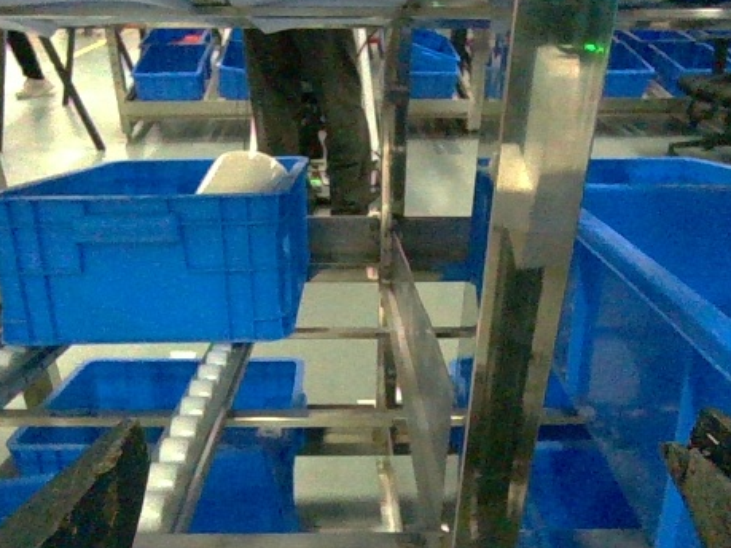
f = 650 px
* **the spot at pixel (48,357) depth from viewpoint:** 29.5 inches
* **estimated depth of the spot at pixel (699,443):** 3.9 inches
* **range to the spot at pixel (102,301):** 26.5 inches
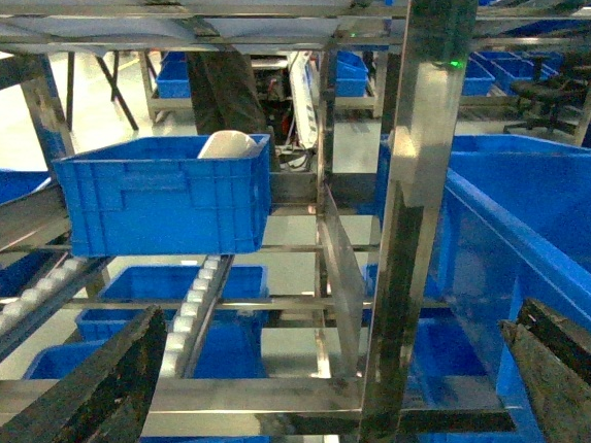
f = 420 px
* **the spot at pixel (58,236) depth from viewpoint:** 38.7 inches
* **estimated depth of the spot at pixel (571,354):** 3.1 inches
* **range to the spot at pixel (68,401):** 2.7 inches
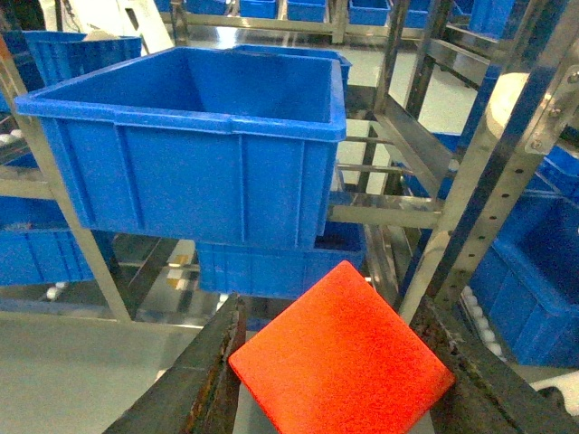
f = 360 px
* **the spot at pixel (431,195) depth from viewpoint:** 26.2 inches
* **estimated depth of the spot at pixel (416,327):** 3.6 inches
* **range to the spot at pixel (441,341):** 3.0 inches
